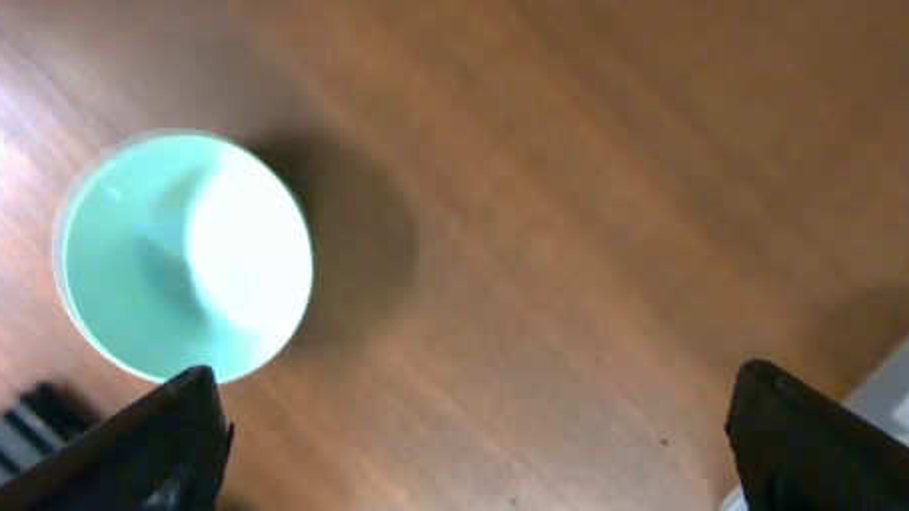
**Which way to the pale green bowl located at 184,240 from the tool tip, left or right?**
left

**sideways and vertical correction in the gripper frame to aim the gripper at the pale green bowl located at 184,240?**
left 0.161 m and down 0.115 m

